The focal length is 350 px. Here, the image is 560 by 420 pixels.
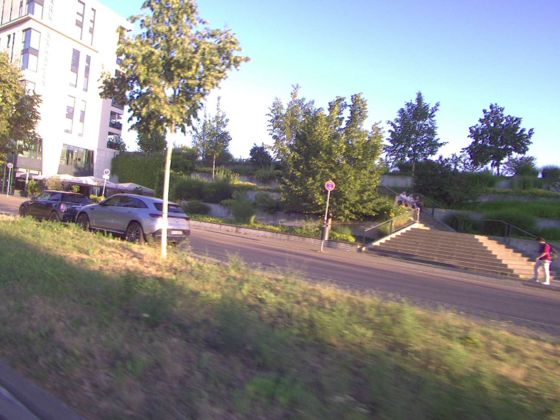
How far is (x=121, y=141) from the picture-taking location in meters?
66.9

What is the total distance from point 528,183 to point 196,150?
2746cm

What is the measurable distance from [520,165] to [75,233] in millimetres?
29536

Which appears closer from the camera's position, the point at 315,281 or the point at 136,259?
the point at 136,259

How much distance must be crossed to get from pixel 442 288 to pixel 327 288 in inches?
170

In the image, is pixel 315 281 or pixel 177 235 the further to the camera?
pixel 177 235

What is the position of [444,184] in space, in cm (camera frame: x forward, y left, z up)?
(2290, -1054, 153)

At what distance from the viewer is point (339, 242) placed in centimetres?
1807

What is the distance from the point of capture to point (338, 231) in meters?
19.8

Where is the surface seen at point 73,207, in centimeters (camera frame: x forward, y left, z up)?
(1352, 836, 10)

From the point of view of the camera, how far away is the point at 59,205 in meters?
13.3

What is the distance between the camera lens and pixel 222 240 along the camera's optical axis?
54.7 ft

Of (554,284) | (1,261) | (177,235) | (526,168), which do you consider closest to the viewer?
(1,261)

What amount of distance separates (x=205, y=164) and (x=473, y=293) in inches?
1195

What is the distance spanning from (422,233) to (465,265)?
3.26 m

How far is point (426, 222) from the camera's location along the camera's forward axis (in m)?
21.1

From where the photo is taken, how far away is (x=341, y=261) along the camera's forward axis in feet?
45.4

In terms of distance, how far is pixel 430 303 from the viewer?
793cm

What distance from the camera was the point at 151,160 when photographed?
43951 millimetres

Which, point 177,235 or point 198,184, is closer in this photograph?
point 177,235

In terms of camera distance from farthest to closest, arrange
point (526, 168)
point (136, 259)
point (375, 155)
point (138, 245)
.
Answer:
point (526, 168) → point (375, 155) → point (138, 245) → point (136, 259)

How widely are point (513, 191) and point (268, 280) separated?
23413mm

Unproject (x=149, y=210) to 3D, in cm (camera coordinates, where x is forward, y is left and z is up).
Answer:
(1087, 418, -3)
